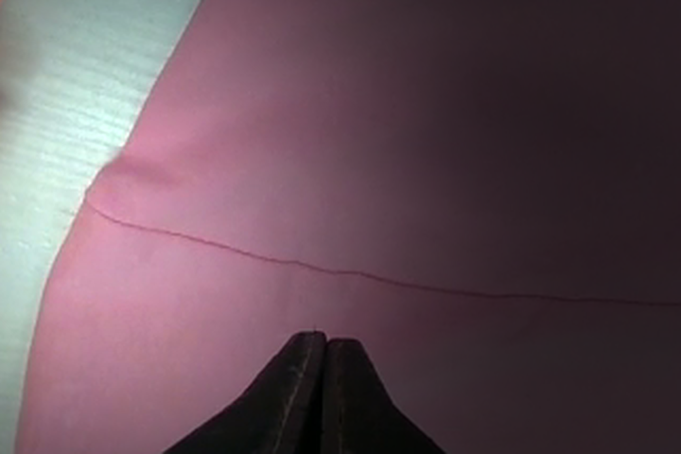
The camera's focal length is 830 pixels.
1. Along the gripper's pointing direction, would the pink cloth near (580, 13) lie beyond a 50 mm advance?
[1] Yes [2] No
[1]
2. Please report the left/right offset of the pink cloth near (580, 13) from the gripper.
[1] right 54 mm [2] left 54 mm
[1]
